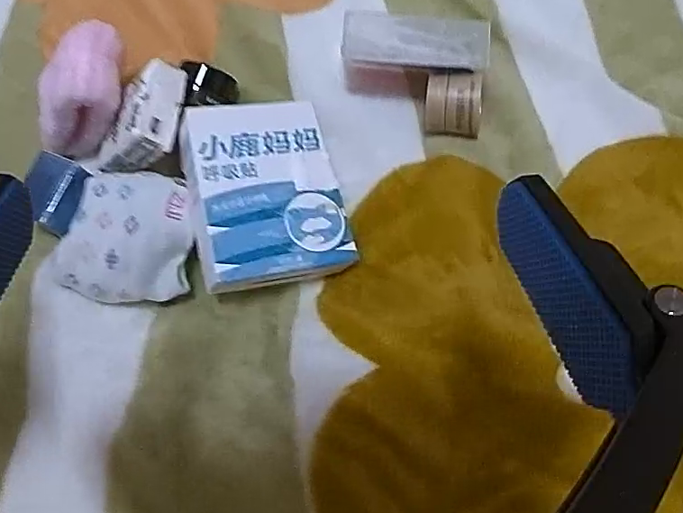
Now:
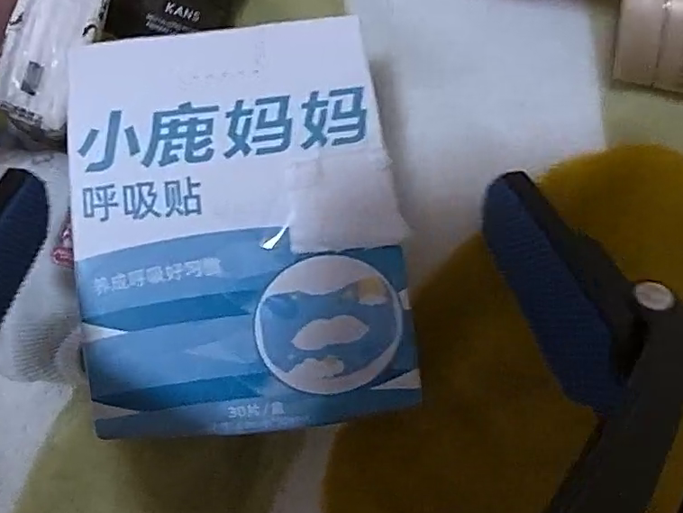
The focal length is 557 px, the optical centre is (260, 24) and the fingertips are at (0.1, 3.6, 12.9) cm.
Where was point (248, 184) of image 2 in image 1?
[275, 165]
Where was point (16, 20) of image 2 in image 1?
[143, 96]
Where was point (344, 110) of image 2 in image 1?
[309, 137]
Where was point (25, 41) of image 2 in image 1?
[149, 107]
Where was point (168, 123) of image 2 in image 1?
[238, 140]
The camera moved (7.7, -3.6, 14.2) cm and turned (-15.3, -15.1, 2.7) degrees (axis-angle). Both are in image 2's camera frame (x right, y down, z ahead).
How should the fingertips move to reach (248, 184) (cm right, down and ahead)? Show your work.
Match in image 1: (275, 165)
Lens distortion: small
Without the rotation = (275, 165) rotated by (15.3, 15.1, -2.7) degrees = (428, 11)
Shift in x = 428 - 248 = 180 px
Pixels from centre = 428 - 260 = 168 px
Depth = (focal length × move right - pixels from centre × move ahead) / shift = (557 × 7.7 - 168 × 14.2) / 180 = (4288.9 - 2385.6) / 180 = 1903.3 / 180 = 10.6 cm
Right of the camera = (x - centre x) × depth / focal length = (248 - 260) × 10.6 / 557 = -0.2 cm
Down from the camera = (y - centre y) × depth / focal length = (184 - 24) × 10.6 / 557 = 3.0 cm
From the fingertips = (right, down, depth) - fingertips = (-0.2, 3.0, 10.6) - (0.1, 3.6, 12.9) = (-0.3, -0.6, -2.3) cm
Between the fingers? maybe
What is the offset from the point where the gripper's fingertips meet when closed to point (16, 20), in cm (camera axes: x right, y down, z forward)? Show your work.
Match in image 1: (143, 96)
Lens distortion: large, but it mostly cancels out here
Without the rotation = (143, 96) rotated by (15.3, 15.1, -2.7) degrees = (292, -53)
Shift in x = 292 - 16 = 276 px
Pixels from centre = 292 - 260 = 32 px
Depth = (focal length × move right - pixels from centre × move ahead) / shift = (557 × 7.7 - 32 × 14.2) / 276 = (4288.9 - 454.4) / 276 = 3834.5 / 276 = 13.9 cm
Right of the camera ≈ -6.5 cm
Down from the camera ≈ -0.1 cm
From the fingertips = (right, down, depth) - fingertips = (-6.5, -0.1, 13.9) - (0.1, 3.6, 12.9) = (-6.6, -3.7, 1.0) cm
Between the fingers? no
